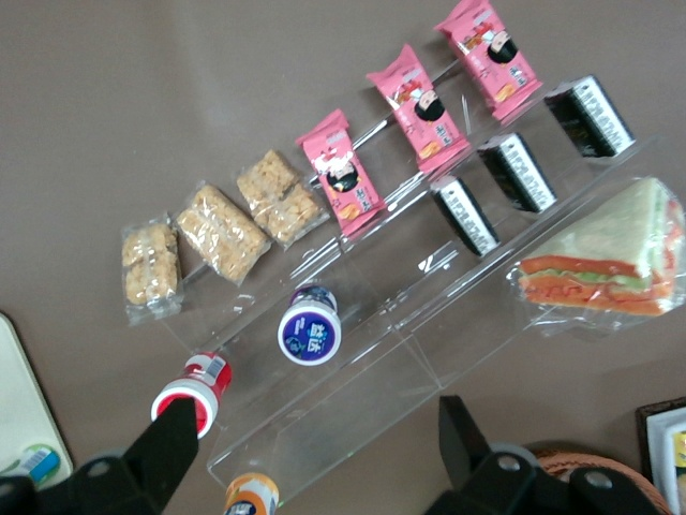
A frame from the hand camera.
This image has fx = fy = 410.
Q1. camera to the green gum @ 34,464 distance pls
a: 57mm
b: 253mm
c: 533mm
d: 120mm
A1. c: 533mm

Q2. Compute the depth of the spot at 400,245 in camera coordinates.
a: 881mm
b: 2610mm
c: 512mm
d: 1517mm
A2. c: 512mm

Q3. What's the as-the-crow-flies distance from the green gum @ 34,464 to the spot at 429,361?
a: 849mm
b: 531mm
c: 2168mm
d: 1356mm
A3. b: 531mm

